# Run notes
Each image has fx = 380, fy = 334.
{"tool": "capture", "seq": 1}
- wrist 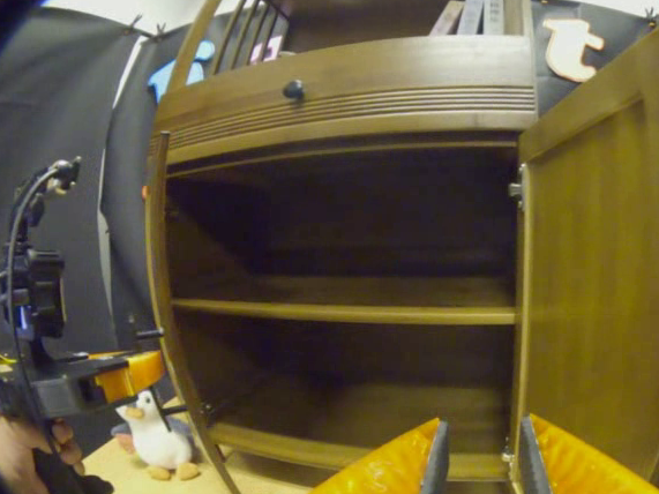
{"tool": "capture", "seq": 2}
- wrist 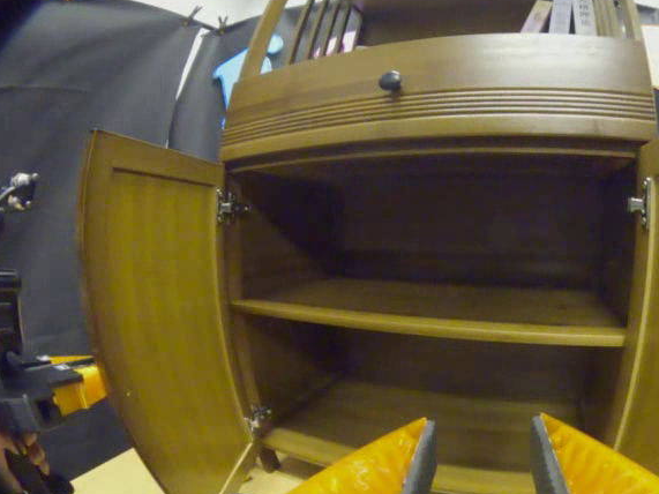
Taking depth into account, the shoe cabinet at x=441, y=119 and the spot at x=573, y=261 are 40 cm apart.
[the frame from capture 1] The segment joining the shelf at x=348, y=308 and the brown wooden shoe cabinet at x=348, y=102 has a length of 29 cm.
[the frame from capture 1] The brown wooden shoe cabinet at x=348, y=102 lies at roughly 41 cm from the camera.
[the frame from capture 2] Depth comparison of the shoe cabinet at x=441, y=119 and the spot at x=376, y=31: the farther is the spot at x=376, y=31.
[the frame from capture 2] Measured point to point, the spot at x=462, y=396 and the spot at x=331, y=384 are 29 cm apart.
